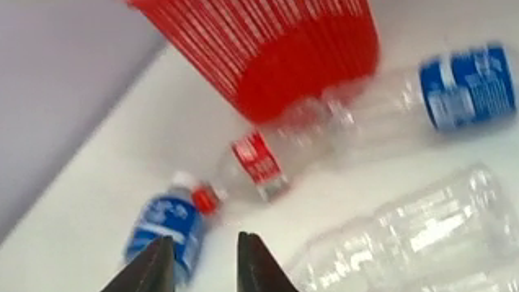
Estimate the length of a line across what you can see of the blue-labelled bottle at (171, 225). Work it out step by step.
Actual size ≈ 6.7 cm
Endpoints: (142, 210), (203, 241)
Size in pixels = sqrt((203 - 142)^2 + (241 - 210)^2) = 68 px
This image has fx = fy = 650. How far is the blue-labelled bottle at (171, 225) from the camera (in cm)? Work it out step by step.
Depth = focal length * actual size / size in pixels = 650 * 6.7 / 68 = 64.0 cm
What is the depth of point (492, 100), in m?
0.525
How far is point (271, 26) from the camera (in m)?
0.594
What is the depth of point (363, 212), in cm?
56.9
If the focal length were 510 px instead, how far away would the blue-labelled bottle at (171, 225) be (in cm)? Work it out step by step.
Depth = focal length * actual size / size in pixels = 510 * 6.7 / 68 = 50.2 cm
